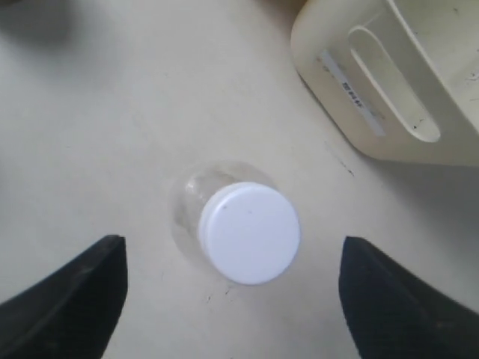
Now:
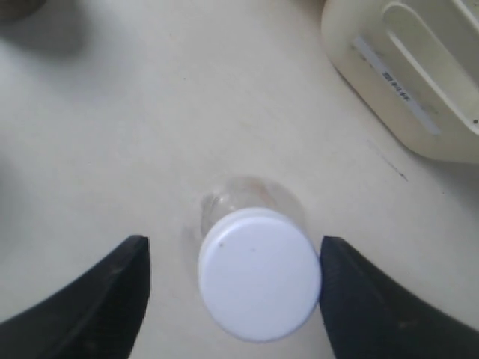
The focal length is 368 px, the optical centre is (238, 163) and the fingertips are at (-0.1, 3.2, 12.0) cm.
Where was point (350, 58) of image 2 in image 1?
[315, 69]
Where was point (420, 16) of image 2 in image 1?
[379, 40]
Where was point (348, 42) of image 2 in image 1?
[315, 55]
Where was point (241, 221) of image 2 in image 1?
[240, 189]
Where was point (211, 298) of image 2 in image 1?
[216, 252]
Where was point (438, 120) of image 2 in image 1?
[384, 124]
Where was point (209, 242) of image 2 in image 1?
[215, 206]
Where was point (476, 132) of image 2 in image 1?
[415, 135]
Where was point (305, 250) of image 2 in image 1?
[289, 212]
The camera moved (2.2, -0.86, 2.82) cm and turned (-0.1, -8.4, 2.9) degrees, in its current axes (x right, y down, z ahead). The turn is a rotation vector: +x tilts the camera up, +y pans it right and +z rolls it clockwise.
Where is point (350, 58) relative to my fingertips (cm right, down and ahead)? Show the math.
Match in image 1: (315, 69)
Lens distortion: small
Corrected for the turn = (315, 69) rotated by (0.1, 8.4, -2.9) degrees = (368, 59)
Parallax in x = 368 - 350 = 18 px
Pixels from centre = 368 - 238 = 130 px
Depth = (focal length × move right - pixels from centre × move ahead) / parallax = (368 × 2.2 - 130 × 2.82) / 18 = (809.6 - 366.6) / 18 = 443 / 18 = 24.6 cm
Right of the camera = (x - centre x) × depth / focal length = (350 - 238) × 24.6 / 368 = 7.5 cm
Down from the camera = (y - centre y) × depth / focal length = (58 - 163) × 24.6 / 368 = -7.0 cm
From the fingertips = (right, down, depth) - fingertips = (7.5, -7.0, 24.6) - (-0.1, 3.2, 12.0) = (7.6, -10.2, 12.6) cm
Would closing now pinch that exact spot? no
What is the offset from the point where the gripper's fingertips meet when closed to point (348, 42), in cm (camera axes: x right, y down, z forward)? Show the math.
Match in image 1: (315, 55)
Lens distortion: small
Corrected for the turn = (315, 55) rotated by (0.1, 8.4, -2.9) degrees = (368, 44)
Parallax in x = 368 - 348 = 20 px
Pixels from centre = 368 - 238 = 130 px
Depth = (focal length × move right - pixels from centre × move ahead) / parallax = (368 × 2.2 - 130 × 2.82) / 20 = (809.6 - 366.6) / 20 = 443 / 20 = 22.1 cm
Right of the camera = (x - centre x) × depth / focal length = (348 - 238) × 22.1 / 368 = 6.6 cm
Down from the camera = (y - centre y) × depth / focal length = (42 - 163) × 22.1 / 368 = -7.3 cm
From the fingertips = (right, down, depth) - fingertips = (6.6, -7.3, 22.1) - (-0.1, 3.2, 12.0) = (6.7, -10.5, 10.1) cm
Would closing now pinch that exact spot? no
